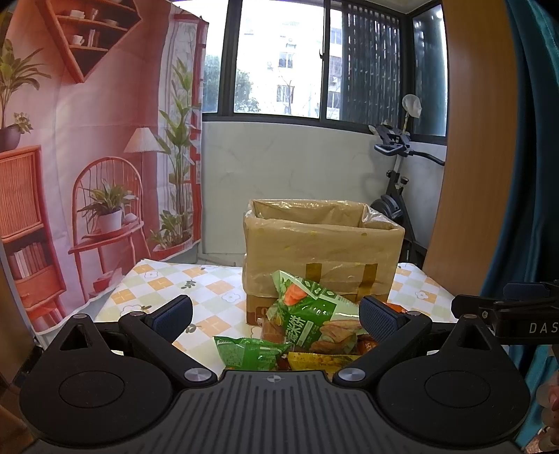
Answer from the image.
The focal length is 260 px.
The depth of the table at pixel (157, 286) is 0.616 m.
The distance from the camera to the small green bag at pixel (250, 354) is 0.355 m.
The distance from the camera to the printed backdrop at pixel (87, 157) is 0.827 m.
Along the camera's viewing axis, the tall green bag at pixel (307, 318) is 0.359 m out.
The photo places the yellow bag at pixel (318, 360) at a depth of 0.365 m.
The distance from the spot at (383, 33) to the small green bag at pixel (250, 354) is 2.562 m.
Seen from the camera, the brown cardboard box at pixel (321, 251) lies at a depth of 0.456 m.
